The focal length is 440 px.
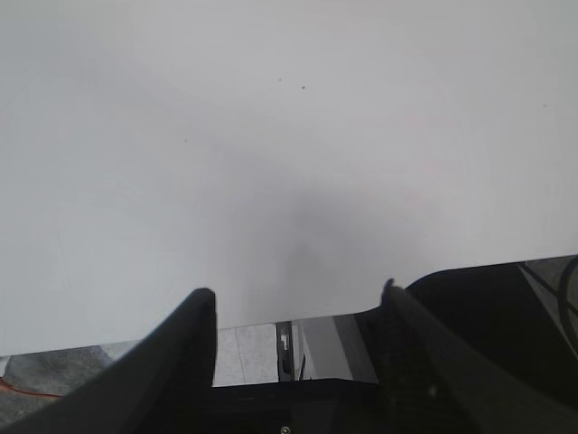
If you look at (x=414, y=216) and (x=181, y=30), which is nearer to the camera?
(x=181, y=30)

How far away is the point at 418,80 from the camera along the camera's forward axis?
281mm

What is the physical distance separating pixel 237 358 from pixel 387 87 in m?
0.832

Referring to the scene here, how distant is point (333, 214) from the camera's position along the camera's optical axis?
0.297 m

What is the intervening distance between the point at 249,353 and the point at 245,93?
0.806 m

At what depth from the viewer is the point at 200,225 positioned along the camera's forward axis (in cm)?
29.4

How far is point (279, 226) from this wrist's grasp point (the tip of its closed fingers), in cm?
17.7

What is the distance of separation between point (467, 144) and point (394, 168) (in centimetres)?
5.0

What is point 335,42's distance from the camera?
273 mm

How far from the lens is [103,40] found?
26.6 cm

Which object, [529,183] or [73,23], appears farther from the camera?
[529,183]

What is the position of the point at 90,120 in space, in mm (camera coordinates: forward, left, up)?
(276, 122, 50)

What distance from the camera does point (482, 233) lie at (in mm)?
307

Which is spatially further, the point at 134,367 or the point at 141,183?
the point at 141,183

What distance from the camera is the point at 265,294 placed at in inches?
12.08

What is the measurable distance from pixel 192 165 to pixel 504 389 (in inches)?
9.41

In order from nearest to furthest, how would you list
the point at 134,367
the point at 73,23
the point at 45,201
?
1. the point at 134,367
2. the point at 73,23
3. the point at 45,201

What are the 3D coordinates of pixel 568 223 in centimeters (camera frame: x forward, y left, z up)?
(30.9, -19.2, -1.5)

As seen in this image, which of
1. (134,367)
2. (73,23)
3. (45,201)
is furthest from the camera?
(45,201)

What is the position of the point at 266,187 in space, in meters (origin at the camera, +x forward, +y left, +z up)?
(0.291, 0.015, 0.010)

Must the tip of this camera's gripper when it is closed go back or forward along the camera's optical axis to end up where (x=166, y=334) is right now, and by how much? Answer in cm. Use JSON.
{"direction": "back", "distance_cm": 2.9}

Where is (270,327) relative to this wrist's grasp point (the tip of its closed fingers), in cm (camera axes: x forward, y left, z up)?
(83.8, 4.3, -23.8)

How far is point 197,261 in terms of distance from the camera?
299 mm

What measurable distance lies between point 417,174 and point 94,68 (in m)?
0.213

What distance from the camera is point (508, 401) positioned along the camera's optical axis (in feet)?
0.226

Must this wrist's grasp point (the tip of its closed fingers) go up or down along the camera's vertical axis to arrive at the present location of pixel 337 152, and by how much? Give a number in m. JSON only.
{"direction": "up", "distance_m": 0.064}

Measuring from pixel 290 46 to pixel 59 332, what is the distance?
24.4 centimetres
